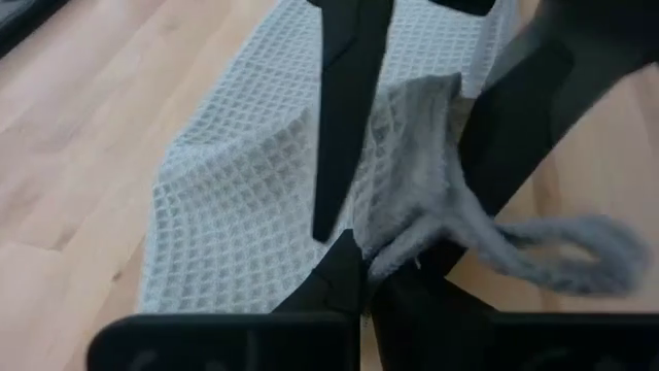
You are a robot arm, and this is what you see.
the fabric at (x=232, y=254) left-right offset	left: 5.6 centimeters
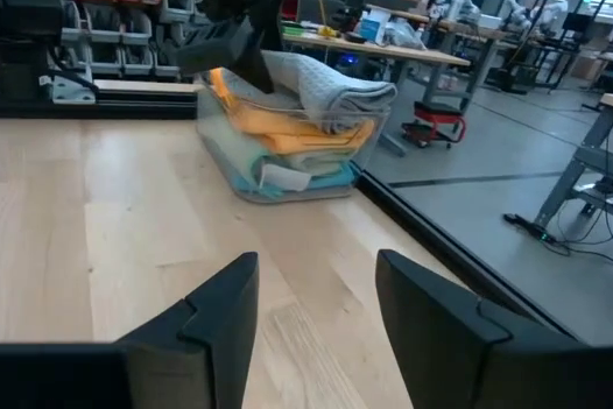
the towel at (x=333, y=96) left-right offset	right: 3.6 centimeters
